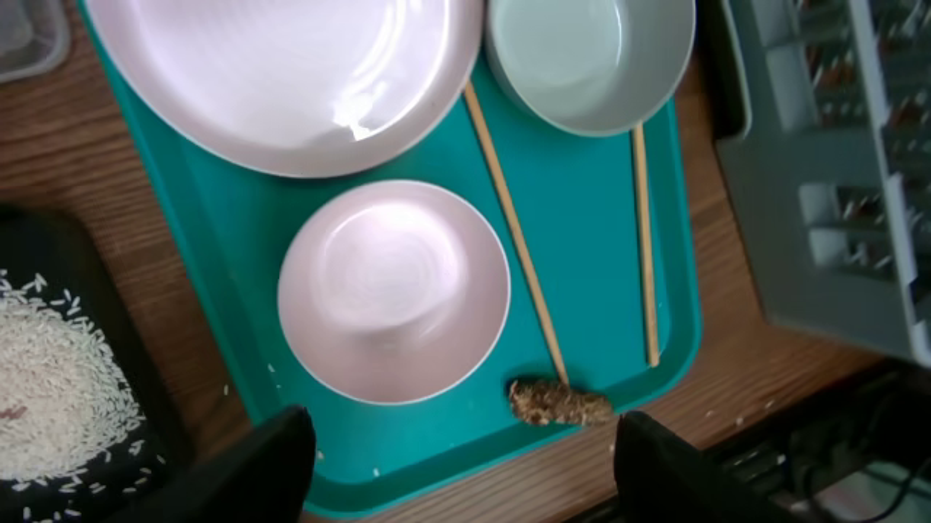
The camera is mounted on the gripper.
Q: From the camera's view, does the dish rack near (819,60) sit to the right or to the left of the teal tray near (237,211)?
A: right
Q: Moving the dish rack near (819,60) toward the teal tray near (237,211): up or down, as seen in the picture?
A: down
